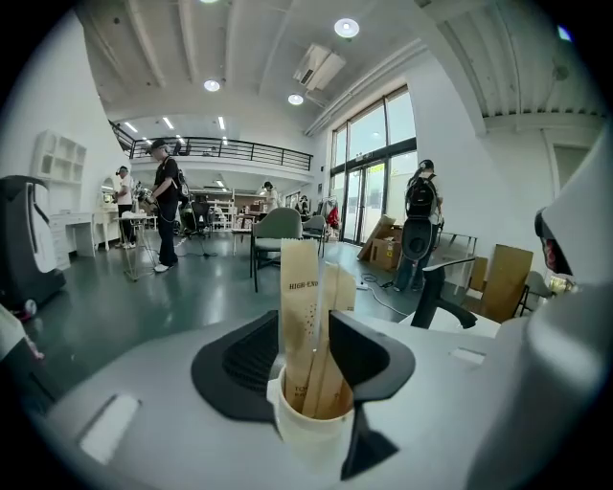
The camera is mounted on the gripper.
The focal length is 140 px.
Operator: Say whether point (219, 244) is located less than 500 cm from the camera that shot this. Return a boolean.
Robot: true
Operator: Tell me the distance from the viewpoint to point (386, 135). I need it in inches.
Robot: 115.3 in
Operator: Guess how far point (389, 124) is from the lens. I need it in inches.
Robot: 111.6 in
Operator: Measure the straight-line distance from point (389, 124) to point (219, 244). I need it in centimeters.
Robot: 516.6 cm
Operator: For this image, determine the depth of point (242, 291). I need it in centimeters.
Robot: 128.4 cm
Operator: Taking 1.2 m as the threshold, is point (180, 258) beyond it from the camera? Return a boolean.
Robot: true
